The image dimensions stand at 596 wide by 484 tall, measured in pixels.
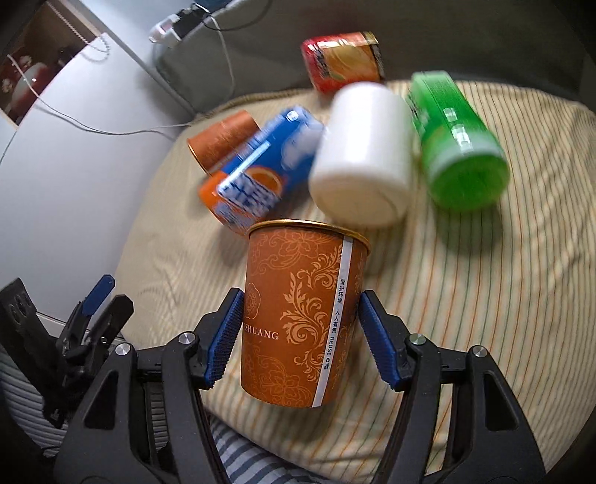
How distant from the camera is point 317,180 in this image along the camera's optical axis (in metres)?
0.14

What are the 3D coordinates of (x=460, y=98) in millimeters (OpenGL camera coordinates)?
(124, 105, -119)

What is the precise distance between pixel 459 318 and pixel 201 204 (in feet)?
1.01

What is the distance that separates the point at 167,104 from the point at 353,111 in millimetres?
550

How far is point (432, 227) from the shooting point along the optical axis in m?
0.15

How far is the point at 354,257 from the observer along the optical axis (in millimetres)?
100

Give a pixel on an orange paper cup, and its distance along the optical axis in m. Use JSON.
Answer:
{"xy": [298, 317], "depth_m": 0.089}

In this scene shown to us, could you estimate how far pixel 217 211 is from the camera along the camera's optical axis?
0.18 m

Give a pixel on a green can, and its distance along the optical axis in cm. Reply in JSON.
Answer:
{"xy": [457, 141], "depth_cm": 10.3}

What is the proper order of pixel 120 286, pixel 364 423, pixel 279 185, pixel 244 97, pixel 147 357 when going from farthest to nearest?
pixel 244 97 > pixel 120 286 > pixel 279 185 > pixel 364 423 > pixel 147 357

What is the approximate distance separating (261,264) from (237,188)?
103mm

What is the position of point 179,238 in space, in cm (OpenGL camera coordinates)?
(-16.1, -0.4, -28.0)

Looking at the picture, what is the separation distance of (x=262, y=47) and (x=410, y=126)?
301 mm

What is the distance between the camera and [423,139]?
0.14 m

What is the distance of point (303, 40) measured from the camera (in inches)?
9.98

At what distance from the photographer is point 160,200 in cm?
36.0

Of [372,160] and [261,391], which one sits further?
[372,160]

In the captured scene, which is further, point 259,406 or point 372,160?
point 259,406

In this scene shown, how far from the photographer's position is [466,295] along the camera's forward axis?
0.12 meters
